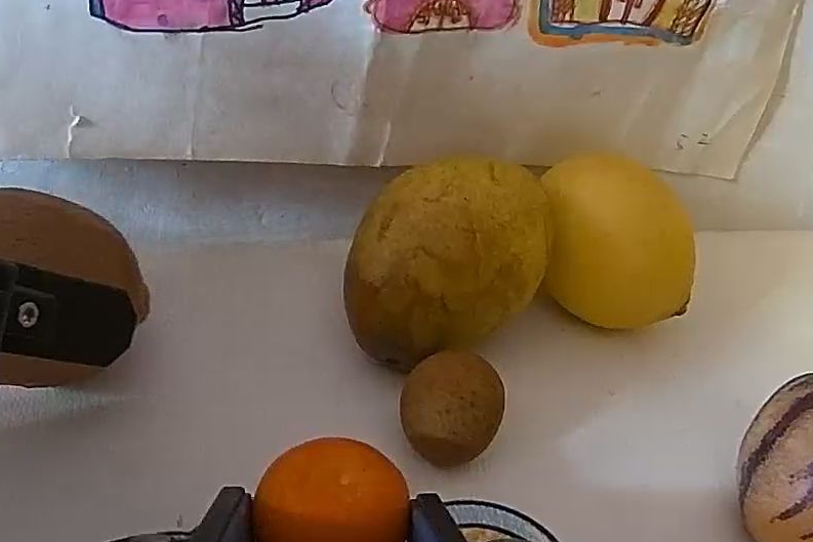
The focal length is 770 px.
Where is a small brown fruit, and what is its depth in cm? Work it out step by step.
Position in the image: (452, 409)
Endpoints: (402, 432), (502, 382)
Apparent size = √((502 - 402)² + (432 - 382)²) = 112 px
Real size ≈ 2.8 cm
Distance from the camera = focal length × real size / apparent size = 770 × 2.8 / 112 = 19.2 cm
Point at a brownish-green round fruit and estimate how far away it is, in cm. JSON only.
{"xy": [445, 260], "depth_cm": 19.7}
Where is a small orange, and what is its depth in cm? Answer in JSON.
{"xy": [332, 511], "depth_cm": 13.2}
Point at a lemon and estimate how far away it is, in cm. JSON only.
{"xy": [619, 240], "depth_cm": 21.8}
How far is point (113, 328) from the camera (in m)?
0.160
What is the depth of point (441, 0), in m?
0.210
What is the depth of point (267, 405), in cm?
20.0
